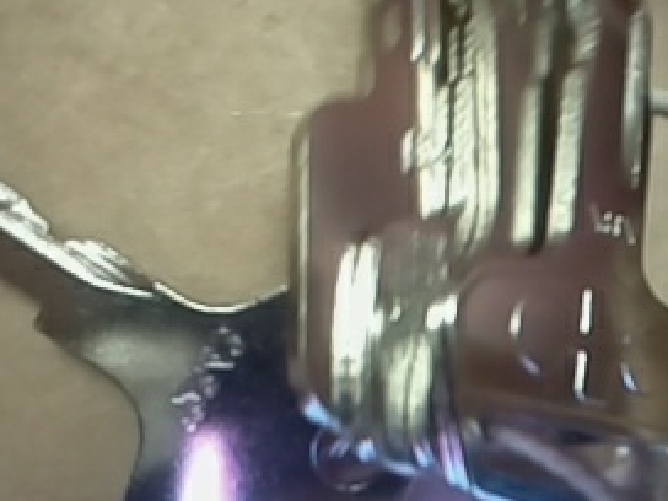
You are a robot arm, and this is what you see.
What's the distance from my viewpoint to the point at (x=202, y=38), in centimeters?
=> 6.8 centimeters
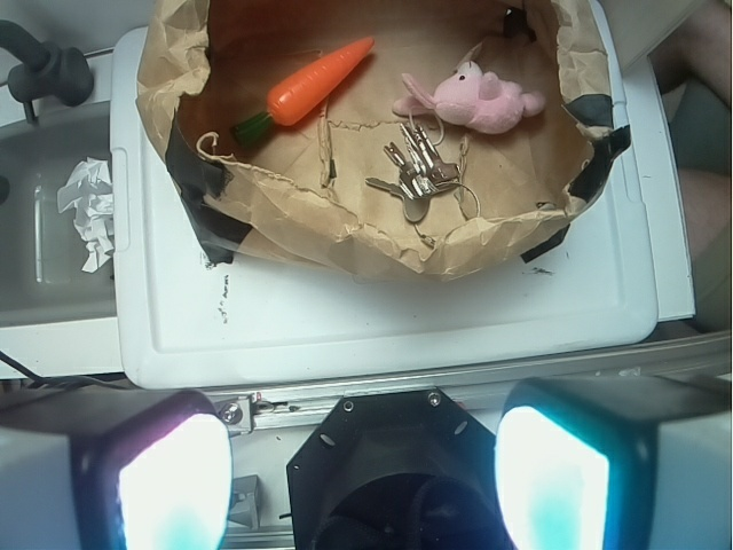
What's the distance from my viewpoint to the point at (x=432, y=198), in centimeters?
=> 28.7 centimeters
